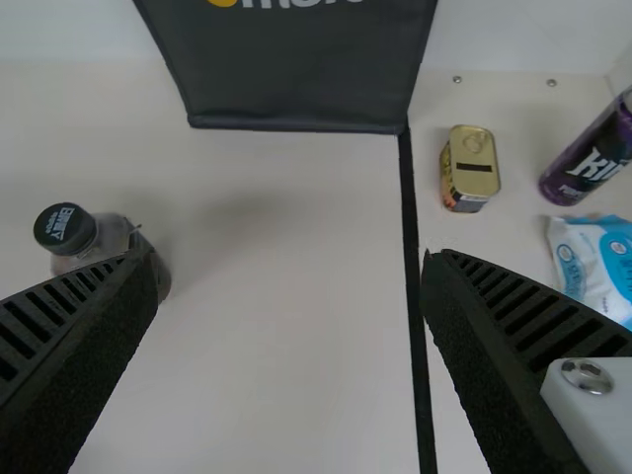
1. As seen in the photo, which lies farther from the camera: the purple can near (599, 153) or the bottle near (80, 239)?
Looks like the purple can.
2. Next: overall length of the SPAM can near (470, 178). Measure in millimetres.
It's about 109 millimetres long.
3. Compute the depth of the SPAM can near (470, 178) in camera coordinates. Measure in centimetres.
The camera is 45.2 centimetres from the SPAM can near (470, 178).
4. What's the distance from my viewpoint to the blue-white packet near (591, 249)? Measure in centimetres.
Depth: 41.3 centimetres.
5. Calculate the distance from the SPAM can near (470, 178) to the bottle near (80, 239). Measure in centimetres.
roughly 40.0 centimetres
